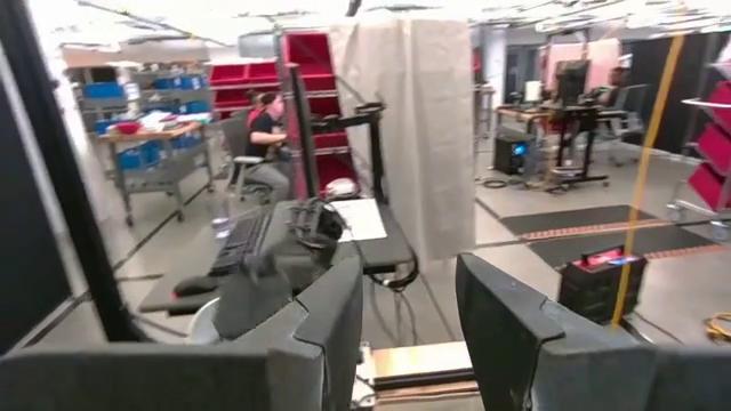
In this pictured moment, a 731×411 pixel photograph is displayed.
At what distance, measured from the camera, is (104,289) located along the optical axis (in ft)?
2.008

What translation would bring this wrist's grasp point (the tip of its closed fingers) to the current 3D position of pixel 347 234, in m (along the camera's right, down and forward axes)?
(-0.089, 0.068, 1.098)

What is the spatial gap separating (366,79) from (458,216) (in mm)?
1102

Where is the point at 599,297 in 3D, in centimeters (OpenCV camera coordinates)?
(132.3, 51.9, 211.3)

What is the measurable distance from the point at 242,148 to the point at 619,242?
360.9cm

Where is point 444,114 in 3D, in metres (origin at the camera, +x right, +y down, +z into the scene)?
(0.454, -0.582, 2.276)

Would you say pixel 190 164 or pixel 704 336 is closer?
pixel 704 336

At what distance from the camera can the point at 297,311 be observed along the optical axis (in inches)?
2.67

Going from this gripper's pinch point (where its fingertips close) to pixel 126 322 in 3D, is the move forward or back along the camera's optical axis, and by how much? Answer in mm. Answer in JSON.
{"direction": "forward", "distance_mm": 530}

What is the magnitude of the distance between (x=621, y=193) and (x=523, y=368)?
5.044 meters

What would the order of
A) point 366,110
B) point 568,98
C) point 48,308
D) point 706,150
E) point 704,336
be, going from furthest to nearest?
point 568,98 → point 706,150 → point 48,308 → point 704,336 → point 366,110

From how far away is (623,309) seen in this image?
225.0cm

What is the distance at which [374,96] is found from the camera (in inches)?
83.53

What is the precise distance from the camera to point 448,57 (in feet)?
7.104

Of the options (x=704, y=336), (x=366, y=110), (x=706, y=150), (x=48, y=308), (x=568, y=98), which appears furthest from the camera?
(x=568, y=98)

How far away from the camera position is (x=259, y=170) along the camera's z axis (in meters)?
3.500

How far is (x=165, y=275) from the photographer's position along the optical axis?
46.09 inches

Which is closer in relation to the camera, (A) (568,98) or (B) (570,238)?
(B) (570,238)

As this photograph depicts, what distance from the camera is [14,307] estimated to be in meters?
2.311

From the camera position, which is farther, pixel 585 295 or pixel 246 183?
pixel 246 183

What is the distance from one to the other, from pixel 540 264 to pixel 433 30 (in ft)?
6.330

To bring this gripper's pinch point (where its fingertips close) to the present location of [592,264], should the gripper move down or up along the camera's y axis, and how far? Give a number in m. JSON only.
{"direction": "down", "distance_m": 0.308}

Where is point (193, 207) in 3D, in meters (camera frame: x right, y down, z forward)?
(-2.245, -0.015, 4.590)

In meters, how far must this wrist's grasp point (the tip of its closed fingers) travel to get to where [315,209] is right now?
0.469

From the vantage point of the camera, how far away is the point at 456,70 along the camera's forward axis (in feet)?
7.215

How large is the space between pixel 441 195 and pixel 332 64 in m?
1.070

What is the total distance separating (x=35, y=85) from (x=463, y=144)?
2.153 metres
